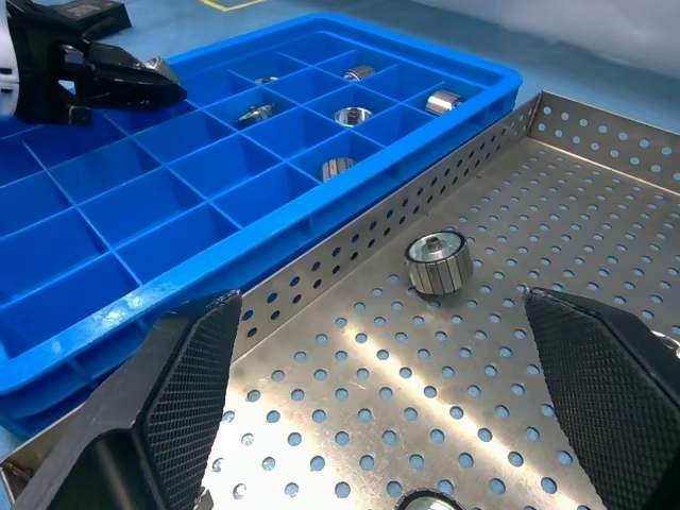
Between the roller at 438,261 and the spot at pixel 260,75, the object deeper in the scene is the spot at pixel 260,75.
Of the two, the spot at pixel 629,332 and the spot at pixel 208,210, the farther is the spot at pixel 208,210.
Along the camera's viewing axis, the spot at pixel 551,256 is 278 mm out.
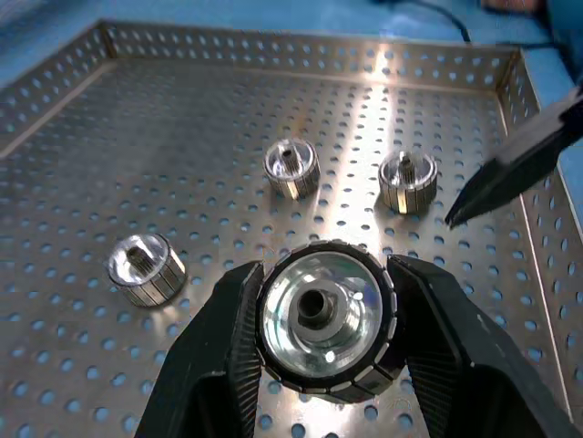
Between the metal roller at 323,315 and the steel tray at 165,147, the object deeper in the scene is the steel tray.
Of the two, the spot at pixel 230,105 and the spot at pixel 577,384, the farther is the spot at pixel 230,105.
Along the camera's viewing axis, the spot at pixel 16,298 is 214 mm out.
